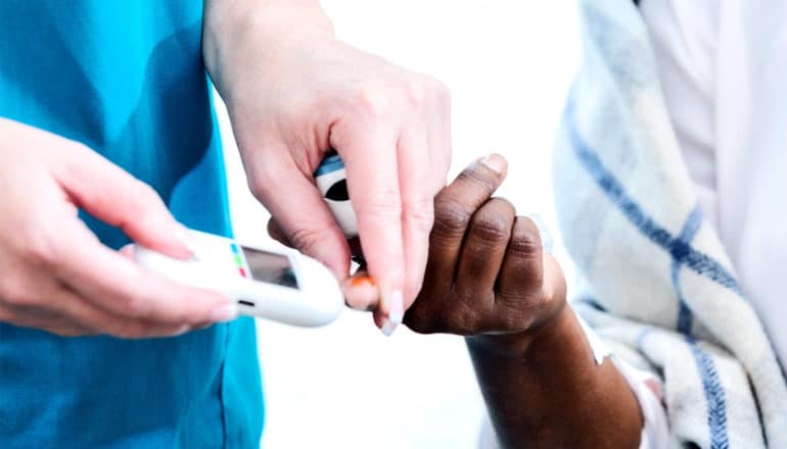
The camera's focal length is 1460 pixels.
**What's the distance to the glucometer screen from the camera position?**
approx. 63.3 cm

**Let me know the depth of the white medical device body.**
approx. 61.7 cm

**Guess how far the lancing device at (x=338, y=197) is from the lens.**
approx. 68.9 cm

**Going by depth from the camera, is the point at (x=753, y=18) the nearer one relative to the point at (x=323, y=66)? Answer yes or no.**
no

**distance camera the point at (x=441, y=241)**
approx. 73.2 cm

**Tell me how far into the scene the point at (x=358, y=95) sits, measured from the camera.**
approx. 67.3 cm

